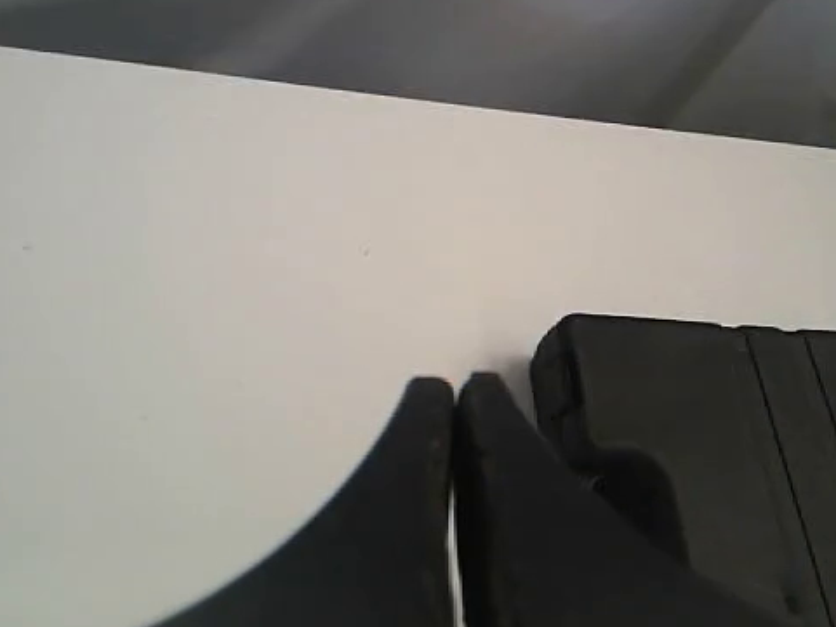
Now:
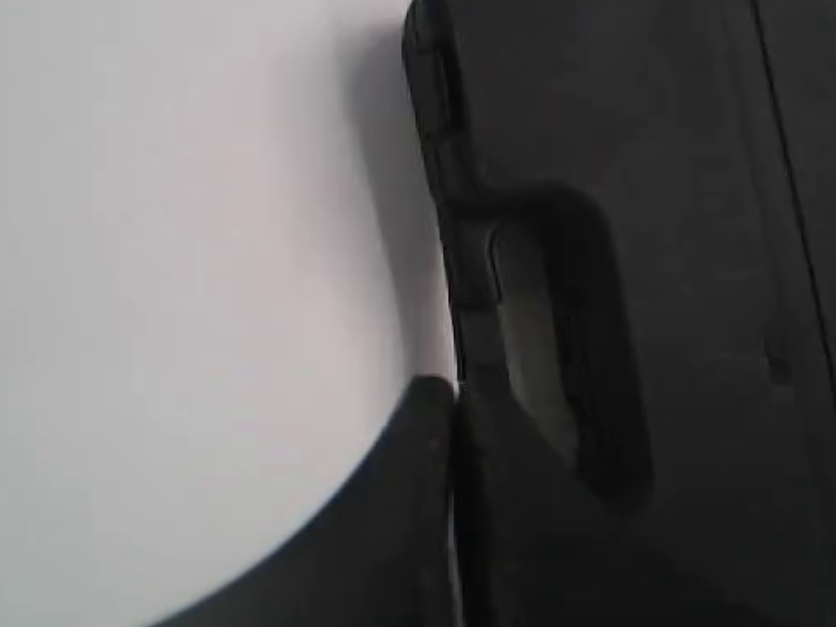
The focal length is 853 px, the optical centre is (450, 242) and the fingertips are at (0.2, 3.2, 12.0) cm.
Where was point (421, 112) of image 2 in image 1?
[543, 407]
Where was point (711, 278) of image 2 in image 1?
[740, 526]
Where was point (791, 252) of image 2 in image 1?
[791, 519]
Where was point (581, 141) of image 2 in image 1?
[652, 425]
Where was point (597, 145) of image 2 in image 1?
[662, 429]
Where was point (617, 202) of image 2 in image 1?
[676, 467]
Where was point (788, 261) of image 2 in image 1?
[790, 524]
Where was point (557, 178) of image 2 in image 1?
[637, 446]
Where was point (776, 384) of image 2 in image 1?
[790, 609]
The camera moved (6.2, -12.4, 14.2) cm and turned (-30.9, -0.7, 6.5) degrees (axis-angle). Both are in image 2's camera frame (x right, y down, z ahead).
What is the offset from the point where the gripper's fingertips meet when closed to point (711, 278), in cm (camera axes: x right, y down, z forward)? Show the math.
Match in image 1: (740, 526)
Lens distortion: small
Corrected for the turn = (740, 526) rotated by (30.9, 0.7, -6.5) degrees = (750, 19)
Disparity in y = 19 - 278 = -259 px
Pixels from centre = 19 - 242 = -223 px
Depth = (focal length * move down - pixels from centre * move ahead) / disparity = (853 * (-12.4) - (-223) * 14.2) / (-259) = (-10577.2 - (-3166.6)) / (-259) = -7410.6 / (-259) = 28.6 cm
Right of the camera = (x - centre x) * depth / focal length = (711 - 450) * 28.6 / 853 = 8.8 cm
Down from the camera = (y - centre y) * depth / focal length = (278 - 242) * 28.6 / 853 = 1.2 cm
From the fingertips = (right, down, depth) - fingertips = (8.8, 1.2, 28.6) - (0.2, 3.2, 12.0) = (8.6, -2.0, 16.6) cm
If I closed now, would that point be between the fingertips? no
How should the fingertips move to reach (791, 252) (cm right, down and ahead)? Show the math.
Match in image 1: (791, 519)
Lens distortion: small
Corrected for the turn = (791, 519) rotated by (30.9, 0.7, -6.5) degrees = (801, 6)
Disparity in y = 6 - 252 = -246 px
Pixels from centre = 6 - 242 = -236 px
Depth = (focal length * move down - pixels from centre * move ahead) / disparity = (853 * (-12.4) - (-236) * 14.2) / (-246) = (-10577.2 - (-3351.2)) / (-246) = -7226 / (-246) = 29.4 cm
Right of the camera = (x - centre x) * depth / focal length = (791 - 450) * 29.4 / 853 = 11.8 cm
Down from the camera = (y - centre y) * depth / focal length = (252 - 242) * 29.4 / 853 = 0.3 cm
From the fingertips = (right, down, depth) - fingertips = (11.8, 0.3, 29.4) - (0.2, 3.2, 12.0) = (11.6, -2.9, 17.4) cm
If I closed now, would that point be between the fingertips? no
